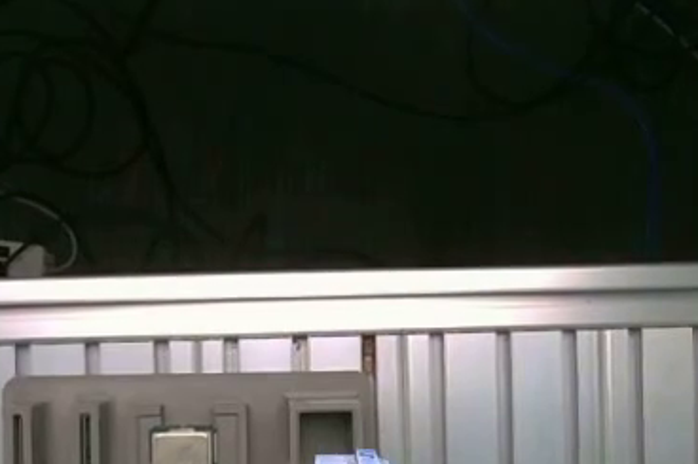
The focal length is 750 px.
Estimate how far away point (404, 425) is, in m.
0.441
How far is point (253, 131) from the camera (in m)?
1.267
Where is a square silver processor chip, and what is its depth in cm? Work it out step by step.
Location: (183, 451)
Edge pixels: (152, 460), (213, 460)
Size in pixels = 213 - 152 = 61 px
Actual size ≈ 3.3 cm
Depth = focal length * actual size / size in pixels = 750 * 3.3 / 61 = 40.6 cm
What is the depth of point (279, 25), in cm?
126.4
